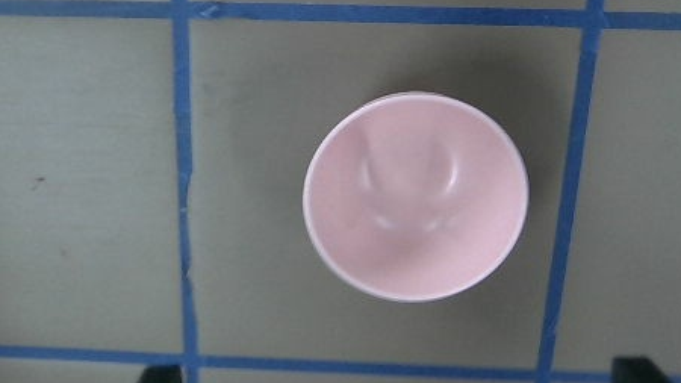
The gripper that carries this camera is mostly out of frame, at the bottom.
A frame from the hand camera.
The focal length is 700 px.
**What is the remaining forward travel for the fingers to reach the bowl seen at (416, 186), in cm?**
26.8 cm

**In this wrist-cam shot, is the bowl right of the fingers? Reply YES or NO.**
YES

